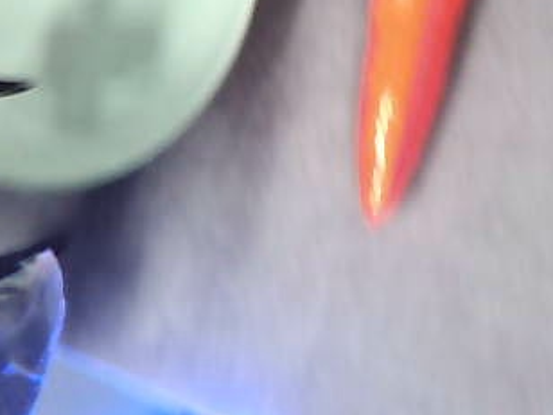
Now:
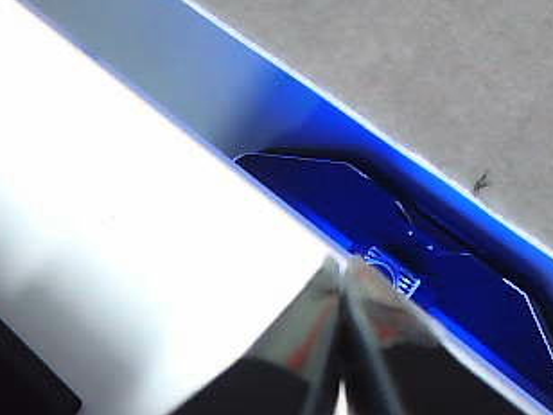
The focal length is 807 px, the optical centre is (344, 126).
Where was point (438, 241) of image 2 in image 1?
hidden
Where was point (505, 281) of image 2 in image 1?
hidden
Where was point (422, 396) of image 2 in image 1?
on the gripper
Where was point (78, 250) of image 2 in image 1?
out of view
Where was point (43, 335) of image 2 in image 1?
out of view
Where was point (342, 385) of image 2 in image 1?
on the gripper
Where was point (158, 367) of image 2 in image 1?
out of view
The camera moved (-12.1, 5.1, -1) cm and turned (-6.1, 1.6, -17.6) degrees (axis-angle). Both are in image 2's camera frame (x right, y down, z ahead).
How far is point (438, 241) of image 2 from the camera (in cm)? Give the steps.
In image 1: hidden, so can't triangulate
Depth ≈ 99.1 cm
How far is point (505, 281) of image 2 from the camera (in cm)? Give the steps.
In image 1: hidden, so can't triangulate
Depth ≈ 96.4 cm
